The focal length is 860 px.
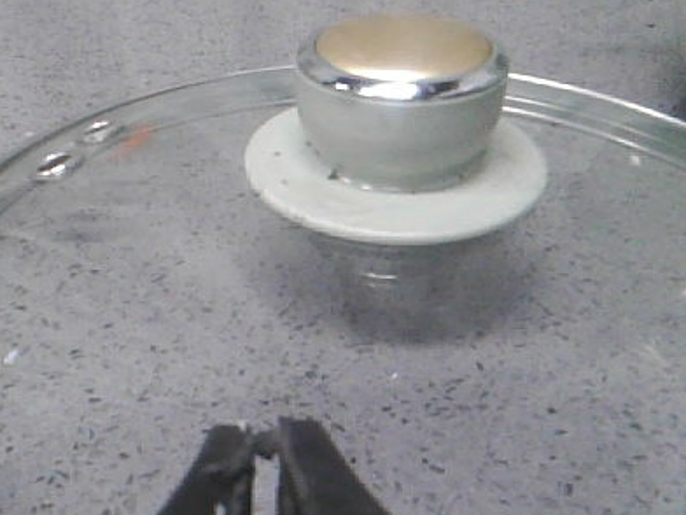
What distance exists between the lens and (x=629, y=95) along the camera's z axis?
0.333 meters

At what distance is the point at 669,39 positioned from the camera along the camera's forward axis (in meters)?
0.385

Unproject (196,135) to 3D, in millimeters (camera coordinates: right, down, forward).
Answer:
(-51, -42, 296)

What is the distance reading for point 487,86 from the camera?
0.607 feet

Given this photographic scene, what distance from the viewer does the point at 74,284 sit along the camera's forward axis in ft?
0.723

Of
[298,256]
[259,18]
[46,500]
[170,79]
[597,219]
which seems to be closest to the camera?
[46,500]

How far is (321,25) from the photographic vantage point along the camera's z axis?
391 millimetres

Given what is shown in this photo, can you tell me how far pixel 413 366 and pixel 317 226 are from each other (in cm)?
4.2

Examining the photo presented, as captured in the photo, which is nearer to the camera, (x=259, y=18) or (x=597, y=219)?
(x=597, y=219)

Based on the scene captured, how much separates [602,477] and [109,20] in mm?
306

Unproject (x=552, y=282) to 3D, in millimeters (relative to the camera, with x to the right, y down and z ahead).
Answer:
(54, 7, 230)

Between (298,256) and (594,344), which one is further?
(298,256)

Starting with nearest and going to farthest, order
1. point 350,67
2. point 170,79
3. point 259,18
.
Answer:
point 350,67 < point 170,79 < point 259,18

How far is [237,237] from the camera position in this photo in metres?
0.243

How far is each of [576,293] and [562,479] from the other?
0.212 feet

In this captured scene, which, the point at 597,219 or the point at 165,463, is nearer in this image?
the point at 165,463

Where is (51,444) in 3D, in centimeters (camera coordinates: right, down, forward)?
(-6.1, 3.9, 17.4)

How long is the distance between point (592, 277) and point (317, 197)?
8.4 centimetres

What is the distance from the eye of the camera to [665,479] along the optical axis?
0.578 feet

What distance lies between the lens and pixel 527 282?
0.754ft

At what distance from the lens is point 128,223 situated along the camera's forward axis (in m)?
0.247

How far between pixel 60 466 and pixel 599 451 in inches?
4.31
